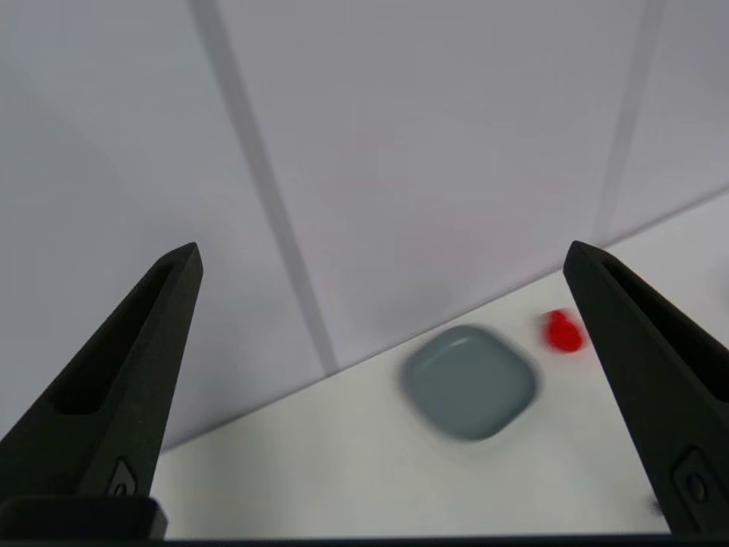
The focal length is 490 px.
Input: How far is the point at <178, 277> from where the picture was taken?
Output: 10.2 cm
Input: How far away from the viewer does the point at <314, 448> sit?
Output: 54.8 cm
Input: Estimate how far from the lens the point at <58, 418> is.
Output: 7.0 cm
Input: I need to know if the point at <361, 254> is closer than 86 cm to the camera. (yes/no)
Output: yes
